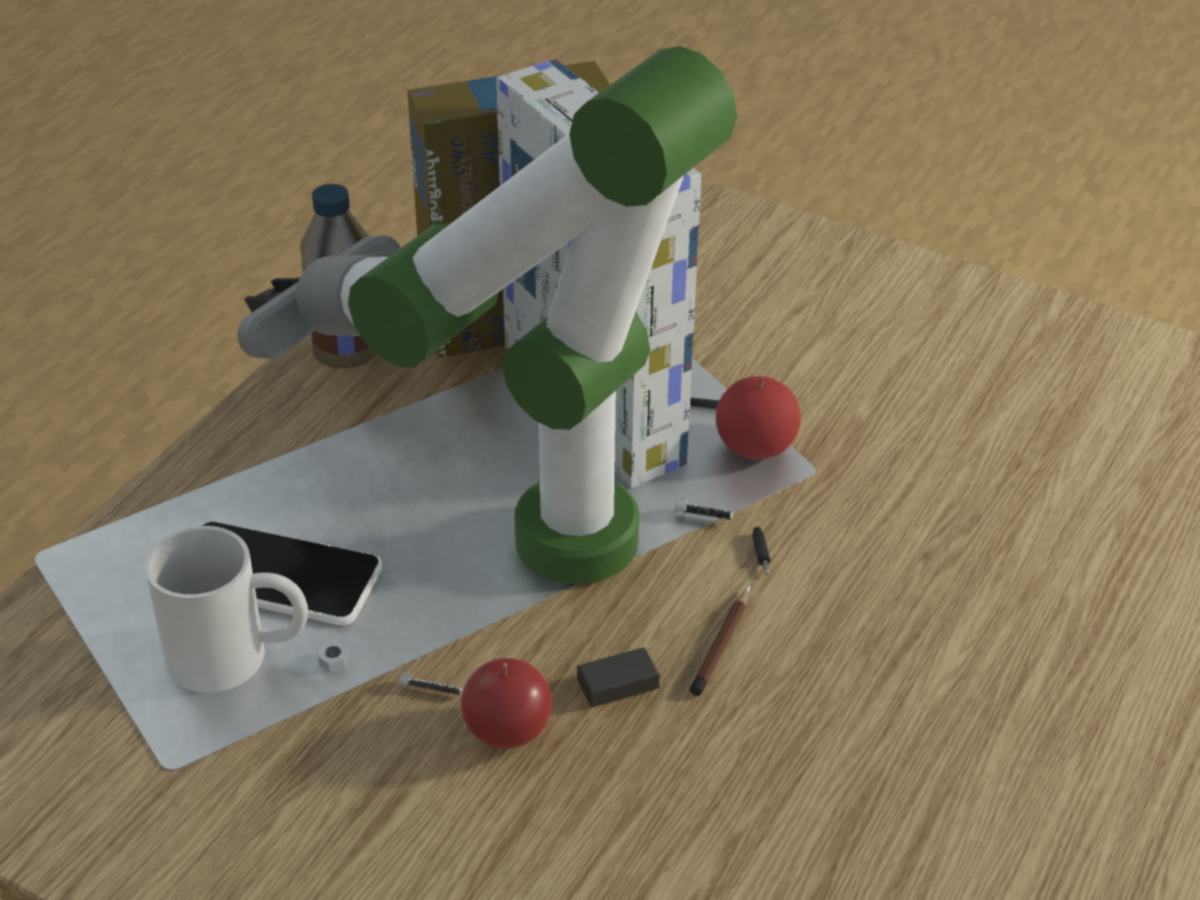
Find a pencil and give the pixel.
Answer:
(719, 645)

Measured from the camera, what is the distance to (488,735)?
4.182ft

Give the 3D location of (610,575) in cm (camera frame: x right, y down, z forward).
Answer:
(0.8, 9.5, 142.2)

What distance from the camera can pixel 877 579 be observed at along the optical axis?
1.431 metres

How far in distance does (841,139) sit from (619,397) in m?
2.058

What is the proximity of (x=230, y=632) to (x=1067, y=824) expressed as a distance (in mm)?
584

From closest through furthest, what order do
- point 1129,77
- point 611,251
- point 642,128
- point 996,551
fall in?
point 642,128 → point 611,251 → point 996,551 → point 1129,77

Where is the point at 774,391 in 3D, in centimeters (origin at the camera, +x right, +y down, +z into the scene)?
(13.9, -4.7, 150.0)

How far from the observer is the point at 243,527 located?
1455mm

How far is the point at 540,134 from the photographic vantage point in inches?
55.80

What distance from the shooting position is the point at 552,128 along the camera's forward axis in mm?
1397

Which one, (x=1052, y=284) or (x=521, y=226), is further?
(x=1052, y=284)

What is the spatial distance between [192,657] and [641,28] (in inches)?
103.06

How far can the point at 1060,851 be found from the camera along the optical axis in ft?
4.070

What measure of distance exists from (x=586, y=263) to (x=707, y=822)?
1.247 ft

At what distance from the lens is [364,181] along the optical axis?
3.293 meters

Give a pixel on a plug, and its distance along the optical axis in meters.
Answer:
[761, 548], 1.442 meters

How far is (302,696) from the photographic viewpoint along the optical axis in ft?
4.383
